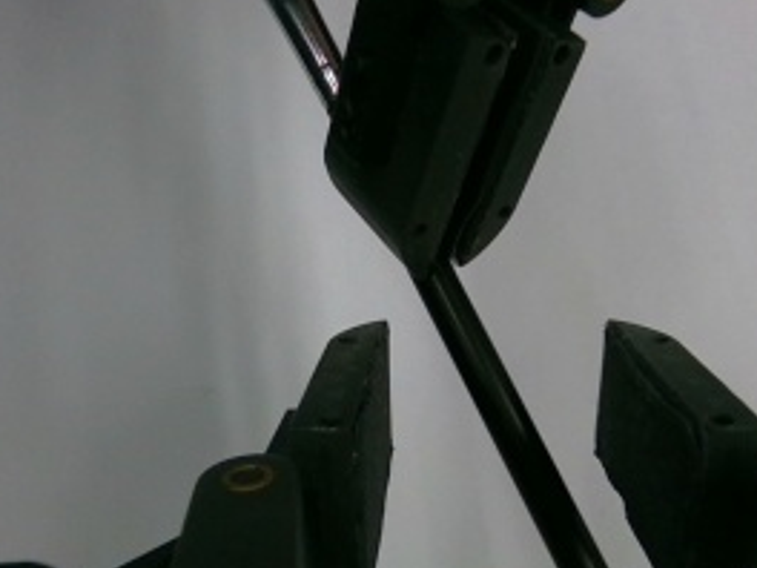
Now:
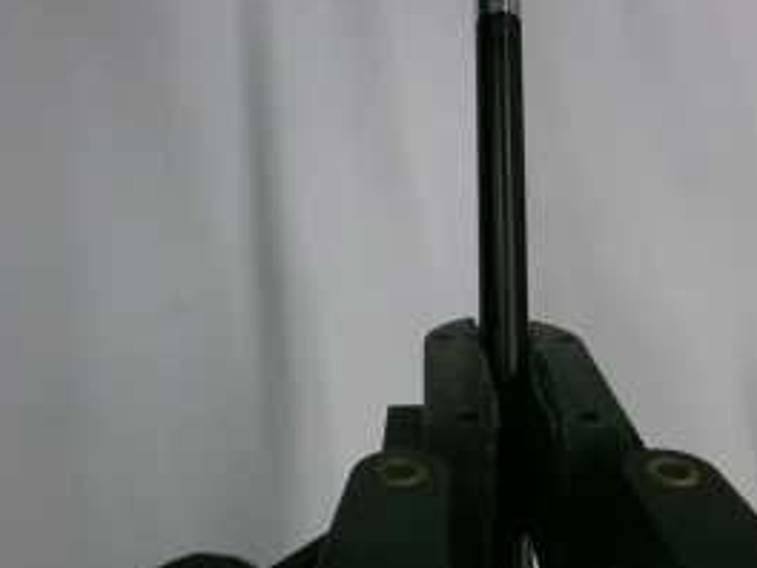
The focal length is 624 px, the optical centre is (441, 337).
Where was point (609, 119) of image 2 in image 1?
[608, 196]
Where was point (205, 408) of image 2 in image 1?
hidden
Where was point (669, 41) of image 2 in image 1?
[665, 120]
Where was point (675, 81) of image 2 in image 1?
[670, 159]
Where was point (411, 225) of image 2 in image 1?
hidden
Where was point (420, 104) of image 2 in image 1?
hidden
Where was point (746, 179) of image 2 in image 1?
[736, 253]
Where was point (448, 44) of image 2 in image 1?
hidden
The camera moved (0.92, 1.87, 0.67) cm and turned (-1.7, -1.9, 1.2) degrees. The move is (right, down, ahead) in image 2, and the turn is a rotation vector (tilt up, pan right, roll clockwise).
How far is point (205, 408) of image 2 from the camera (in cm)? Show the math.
Same point in image 1: hidden, so can't triangulate
Estimated depth ≈ 15.6 cm
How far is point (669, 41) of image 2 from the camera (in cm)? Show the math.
Same point in image 1: (665, 120)
Lens distortion: small
Without the rotation = (665, 120) rotated by (1.7, 1.9, -1.2) degrees = (686, 91)
Shift in y = 91 − 41 = 50 px
Pixels from centre = 91 − 337 = -246 px
Depth = (focal length × move down − pixels from centre × move ahead) / shift = (624 × 1.87 − (-246) × 0.67) / 50 = (1166.88 − (-164.82)) / 50 = 1331.7 / 50 = 26.6 cm
